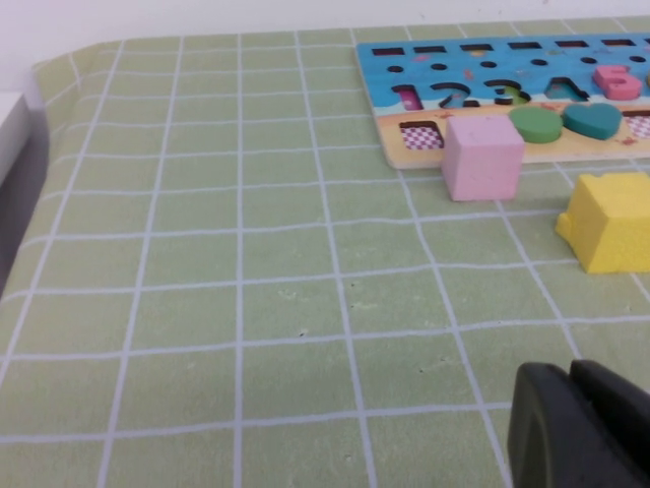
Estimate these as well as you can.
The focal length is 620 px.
### Judging from the image, how far is the surface at (x=147, y=342) from the surface at (x=12, y=66)? Don't use digits.
forty-two centimetres

### Work out how far the surface at (x=368, y=51) is from the camera's viewpoint. Don't use digits.
fifty-four centimetres

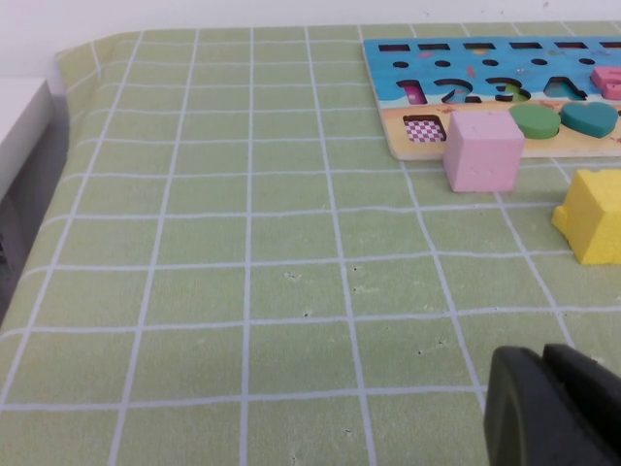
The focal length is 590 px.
### Judging from the image, how far is the surface at (x=485, y=166) from the surface at (x=171, y=112)? Don't use digits.
twenty-three centimetres

### Work out how far the surface at (x=486, y=167) is from the camera's viewpoint. Don't use digits.
thirty-five centimetres

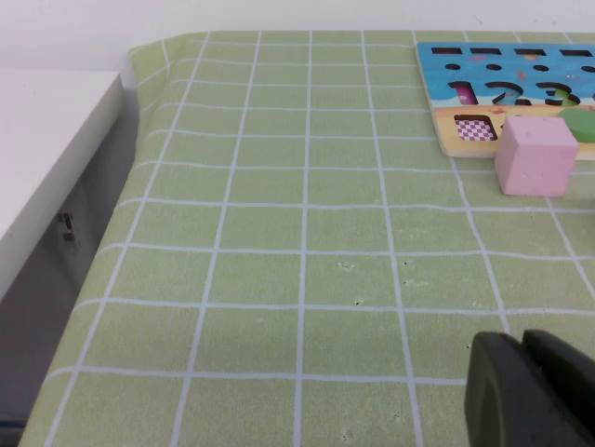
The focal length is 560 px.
### Judging from the image, how far is the surface at (x=96, y=75) from the surface at (x=474, y=20)? Don't use digits.
thirty-nine centimetres

### Work out how far the surface at (x=125, y=291) is from the camera's viewpoint. Don't use digits.
twenty-nine centimetres

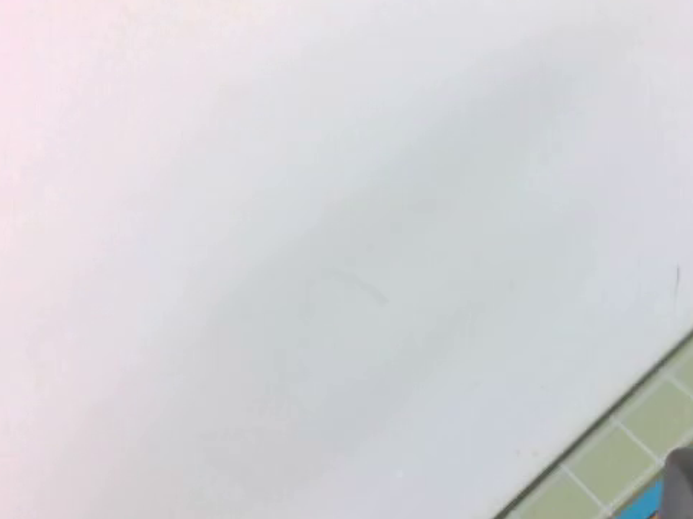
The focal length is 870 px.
### Judging from the image, how far is the surface at (x=401, y=413) from the surface at (x=689, y=56)? Don't use digits.
twenty-six centimetres

### Work out how far the surface at (x=255, y=431) is from the camera's viewpoint. Don't use digits.
forty-six centimetres

